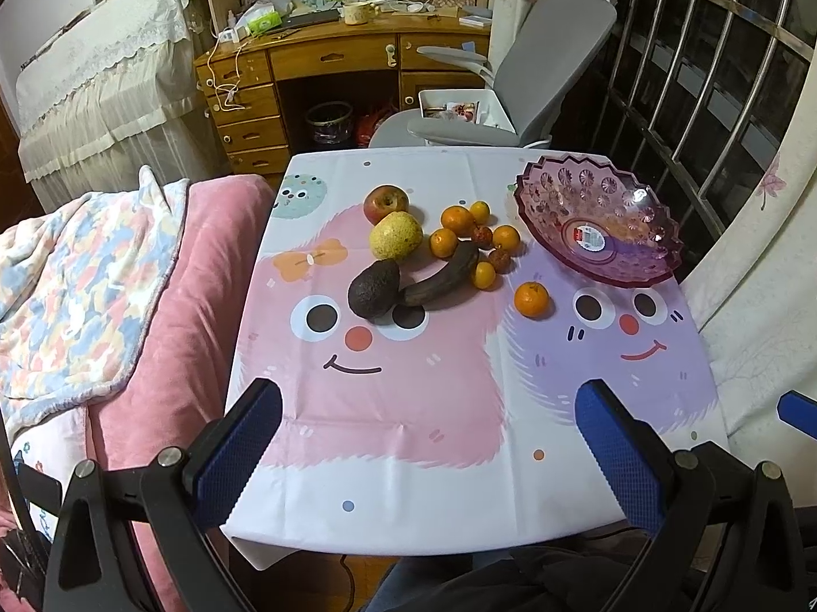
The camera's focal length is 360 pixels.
**Someone wants to drag the orange at (x=530, y=299) to the apple. Do they drag it right or left in the picture?
(A) left
(B) right**
A

**quick one: in the image, would the orange at (x=530, y=299) go down or up to get to the apple?
(A) down
(B) up**
B

**Going by the photo, to move the orange at (x=530, y=299) to where the avocado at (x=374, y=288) is, would you go right or left?
(A) right
(B) left**
B

